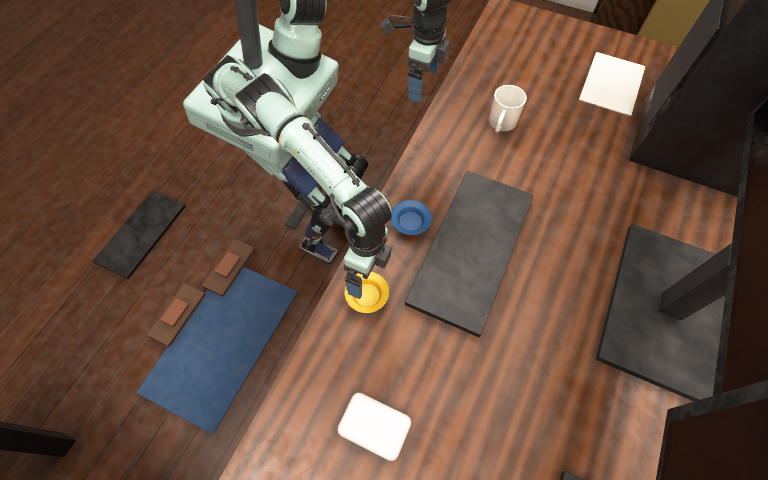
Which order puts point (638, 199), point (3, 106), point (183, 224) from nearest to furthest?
point (638, 199) → point (183, 224) → point (3, 106)

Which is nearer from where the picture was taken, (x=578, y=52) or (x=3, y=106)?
(x=578, y=52)

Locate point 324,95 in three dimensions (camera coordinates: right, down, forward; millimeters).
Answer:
(-183, -444, 1432)

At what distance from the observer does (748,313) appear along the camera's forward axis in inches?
27.07

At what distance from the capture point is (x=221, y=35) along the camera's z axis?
2670 mm

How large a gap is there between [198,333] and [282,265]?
420 millimetres

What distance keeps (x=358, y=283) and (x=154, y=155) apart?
5.942 ft

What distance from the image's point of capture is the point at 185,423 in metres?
1.678

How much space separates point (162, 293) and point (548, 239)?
5.056 ft

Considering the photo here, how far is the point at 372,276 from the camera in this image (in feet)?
3.496

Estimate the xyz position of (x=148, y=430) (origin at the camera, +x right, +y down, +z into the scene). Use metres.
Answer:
(-0.842, 0.681, 1.667)

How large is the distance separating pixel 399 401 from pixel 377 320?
17.9cm

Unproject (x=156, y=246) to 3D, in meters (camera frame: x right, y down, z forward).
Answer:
(-0.985, 0.028, 2.020)

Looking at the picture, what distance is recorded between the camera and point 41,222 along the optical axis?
2.078m

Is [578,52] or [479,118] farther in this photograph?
[578,52]

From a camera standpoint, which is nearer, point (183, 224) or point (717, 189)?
point (717, 189)

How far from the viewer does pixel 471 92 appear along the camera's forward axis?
4.500 feet

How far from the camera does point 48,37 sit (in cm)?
266.2

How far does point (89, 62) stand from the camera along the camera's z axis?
2.565 m

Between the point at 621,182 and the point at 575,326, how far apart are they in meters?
0.435

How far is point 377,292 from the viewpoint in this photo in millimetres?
1066

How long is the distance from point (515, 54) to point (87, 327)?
187.5 cm

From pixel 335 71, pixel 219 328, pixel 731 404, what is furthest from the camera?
pixel 219 328
